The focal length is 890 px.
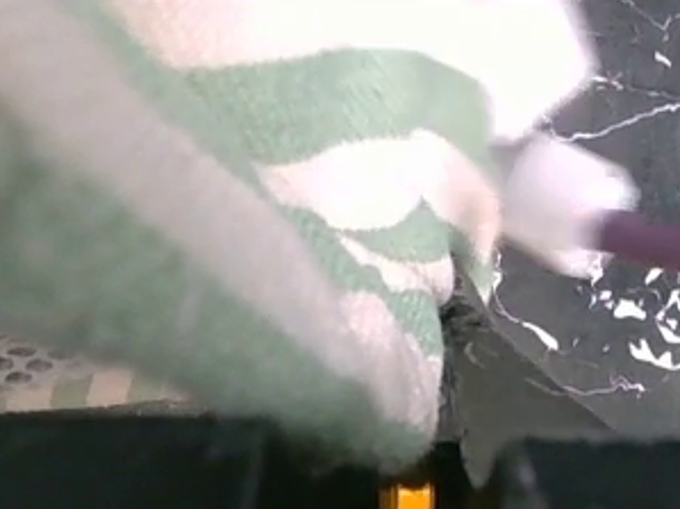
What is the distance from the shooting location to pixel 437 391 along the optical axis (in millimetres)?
87

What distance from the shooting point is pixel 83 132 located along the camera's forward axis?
0.063 meters

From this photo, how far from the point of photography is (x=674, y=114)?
0.337 meters

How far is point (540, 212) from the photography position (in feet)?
0.456

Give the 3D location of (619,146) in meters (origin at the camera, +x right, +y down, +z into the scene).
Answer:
(0.108, -0.042, 0.333)

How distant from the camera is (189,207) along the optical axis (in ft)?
0.224

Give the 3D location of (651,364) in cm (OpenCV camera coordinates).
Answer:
(12.5, 4.4, 35.2)

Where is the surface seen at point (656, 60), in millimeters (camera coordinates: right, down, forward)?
(123, -76, 331)

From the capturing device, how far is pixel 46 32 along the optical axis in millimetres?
60

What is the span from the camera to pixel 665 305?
35.0 centimetres

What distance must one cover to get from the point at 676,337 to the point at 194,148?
32.3 cm

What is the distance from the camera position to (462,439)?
0.074 meters

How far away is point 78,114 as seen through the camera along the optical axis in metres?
0.062

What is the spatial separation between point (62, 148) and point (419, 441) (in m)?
0.038

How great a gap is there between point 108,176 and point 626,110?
300 millimetres
